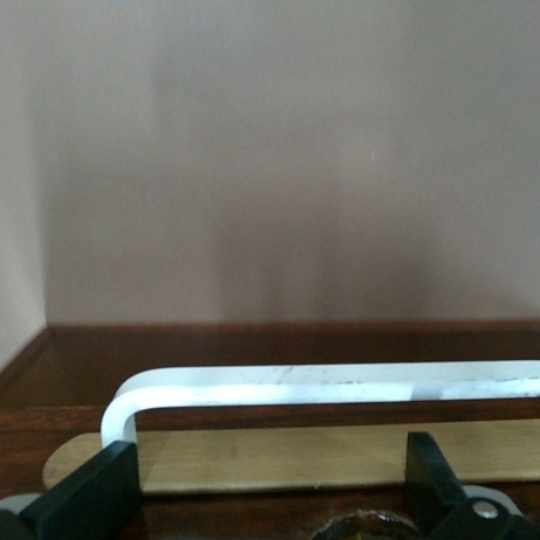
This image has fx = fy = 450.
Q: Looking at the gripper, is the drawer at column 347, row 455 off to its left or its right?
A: right
